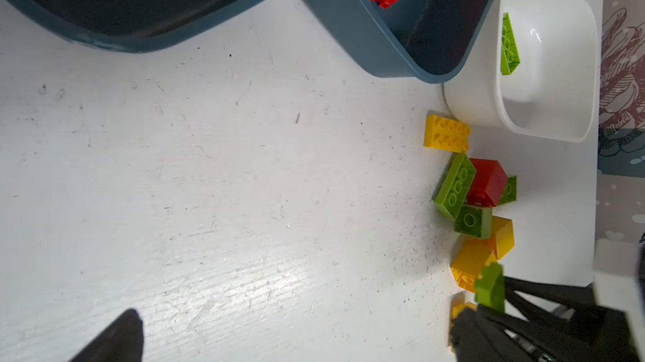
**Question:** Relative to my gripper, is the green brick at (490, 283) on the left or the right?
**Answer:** Right

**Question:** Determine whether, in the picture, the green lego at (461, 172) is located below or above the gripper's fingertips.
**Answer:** Above

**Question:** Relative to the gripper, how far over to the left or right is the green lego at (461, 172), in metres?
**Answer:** Right by 0.187 m

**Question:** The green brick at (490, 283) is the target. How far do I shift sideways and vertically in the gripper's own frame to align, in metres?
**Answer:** Right by 0.180 m; down by 0.157 m

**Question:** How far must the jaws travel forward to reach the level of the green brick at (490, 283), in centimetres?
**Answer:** Approx. 14.8 cm

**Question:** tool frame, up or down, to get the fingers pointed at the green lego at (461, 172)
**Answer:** Down

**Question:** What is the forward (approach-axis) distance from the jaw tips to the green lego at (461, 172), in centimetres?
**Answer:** Approx. 24.6 cm

